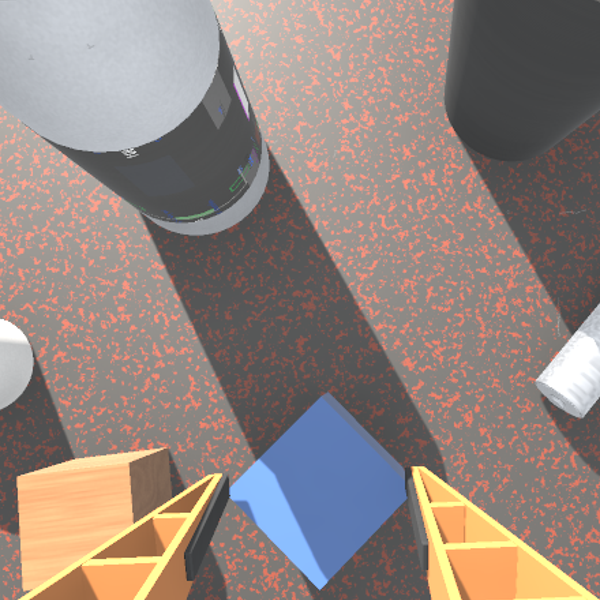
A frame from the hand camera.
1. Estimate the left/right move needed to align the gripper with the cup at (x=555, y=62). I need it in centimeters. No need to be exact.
right 6cm
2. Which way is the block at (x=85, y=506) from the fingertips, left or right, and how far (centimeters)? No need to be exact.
left 6cm
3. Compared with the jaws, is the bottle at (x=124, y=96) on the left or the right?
left
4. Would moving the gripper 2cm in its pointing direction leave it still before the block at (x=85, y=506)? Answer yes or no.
no
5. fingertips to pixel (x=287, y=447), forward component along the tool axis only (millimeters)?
7mm
